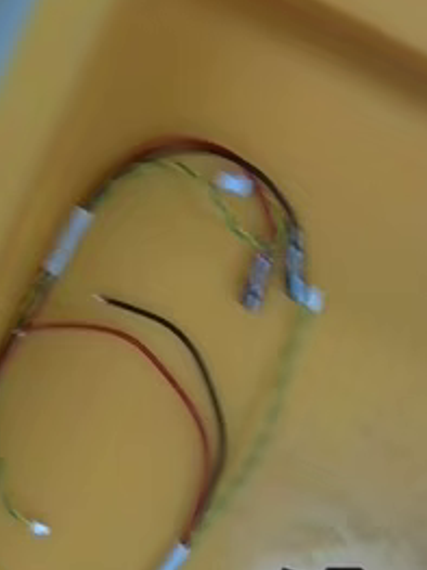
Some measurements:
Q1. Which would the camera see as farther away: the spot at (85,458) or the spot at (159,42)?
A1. the spot at (85,458)

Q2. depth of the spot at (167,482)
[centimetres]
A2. 30.1 centimeters

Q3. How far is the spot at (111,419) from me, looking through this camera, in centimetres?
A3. 29.2 centimeters

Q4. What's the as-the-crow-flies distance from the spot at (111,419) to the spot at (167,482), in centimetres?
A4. 3.0 centimeters

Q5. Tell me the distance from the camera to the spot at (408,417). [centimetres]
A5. 29.3 centimeters

